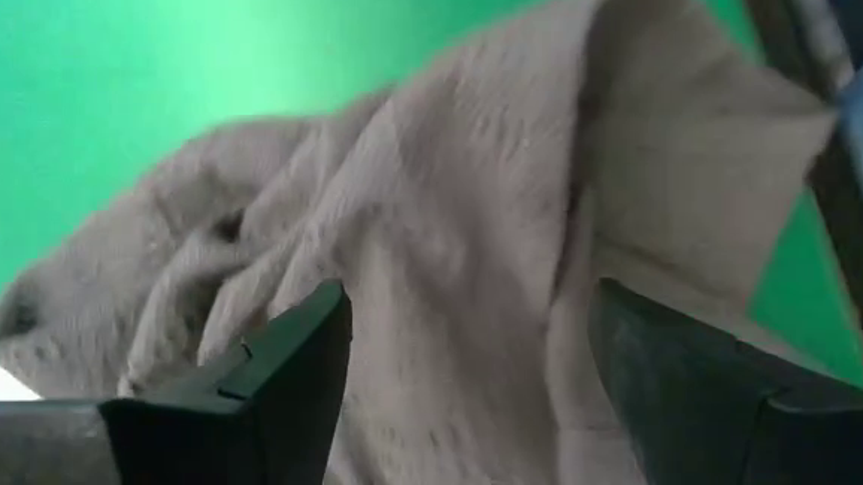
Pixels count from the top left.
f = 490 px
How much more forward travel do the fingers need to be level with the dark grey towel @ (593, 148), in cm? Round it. 6 cm.
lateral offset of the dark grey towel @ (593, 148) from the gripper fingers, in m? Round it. 0.04 m to the right.
